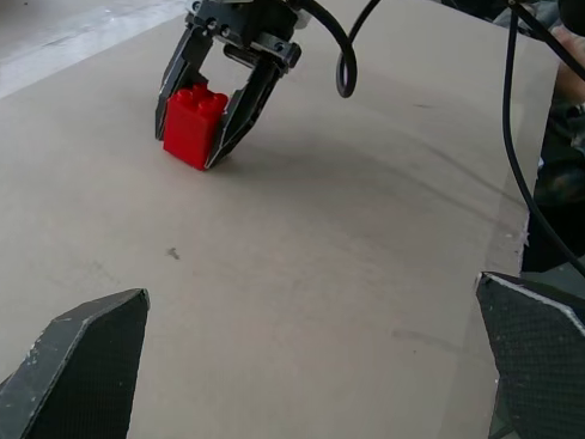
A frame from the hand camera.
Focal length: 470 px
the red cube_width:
33 mm
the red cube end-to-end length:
48 mm
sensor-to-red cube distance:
284 mm
